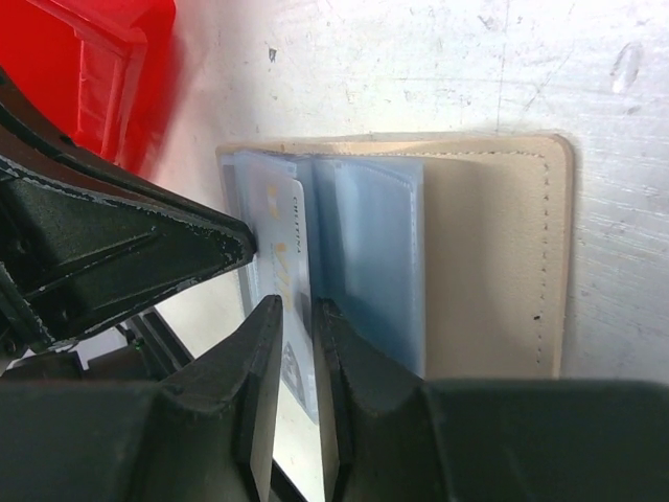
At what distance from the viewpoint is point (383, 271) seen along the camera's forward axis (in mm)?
124

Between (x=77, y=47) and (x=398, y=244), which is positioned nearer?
(x=398, y=244)

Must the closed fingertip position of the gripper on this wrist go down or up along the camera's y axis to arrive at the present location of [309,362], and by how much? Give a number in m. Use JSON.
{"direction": "down", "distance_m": 0.021}

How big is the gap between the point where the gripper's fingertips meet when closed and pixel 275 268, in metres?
0.024

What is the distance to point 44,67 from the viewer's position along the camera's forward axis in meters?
0.269

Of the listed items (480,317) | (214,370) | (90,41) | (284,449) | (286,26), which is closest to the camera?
(214,370)

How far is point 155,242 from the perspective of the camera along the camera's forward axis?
0.165 metres

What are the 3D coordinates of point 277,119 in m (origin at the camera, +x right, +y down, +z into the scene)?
(-0.021, -0.048, 0.166)

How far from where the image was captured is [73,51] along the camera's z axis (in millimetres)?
282

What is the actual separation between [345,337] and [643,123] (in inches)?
2.72

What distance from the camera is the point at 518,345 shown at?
0.105 m

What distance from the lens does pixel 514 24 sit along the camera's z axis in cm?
8.9

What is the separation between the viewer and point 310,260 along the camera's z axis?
14.7 cm

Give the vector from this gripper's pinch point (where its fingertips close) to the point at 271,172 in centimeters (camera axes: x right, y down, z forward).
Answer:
(-0.9, -4.5, 0.5)

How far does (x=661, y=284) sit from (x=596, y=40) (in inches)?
1.70

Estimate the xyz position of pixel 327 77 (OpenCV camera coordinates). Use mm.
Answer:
(-2, -52, 137)

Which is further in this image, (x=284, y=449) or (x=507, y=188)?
(x=284, y=449)

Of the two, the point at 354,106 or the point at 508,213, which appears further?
the point at 354,106

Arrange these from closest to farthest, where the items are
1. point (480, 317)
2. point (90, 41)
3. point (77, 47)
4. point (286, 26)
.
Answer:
point (480, 317)
point (286, 26)
point (90, 41)
point (77, 47)

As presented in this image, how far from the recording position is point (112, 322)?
0.166 meters

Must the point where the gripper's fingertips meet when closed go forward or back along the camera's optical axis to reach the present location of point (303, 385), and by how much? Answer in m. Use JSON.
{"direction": "forward", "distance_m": 0.019}

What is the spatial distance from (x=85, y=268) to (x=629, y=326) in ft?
0.535

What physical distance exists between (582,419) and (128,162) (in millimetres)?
338

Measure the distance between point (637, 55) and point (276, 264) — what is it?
121mm

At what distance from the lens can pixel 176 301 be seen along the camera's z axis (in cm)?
36.5

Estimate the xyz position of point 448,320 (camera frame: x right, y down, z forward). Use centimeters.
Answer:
(3.0, 1.8, 12.1)

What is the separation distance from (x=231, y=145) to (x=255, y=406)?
0.150 metres
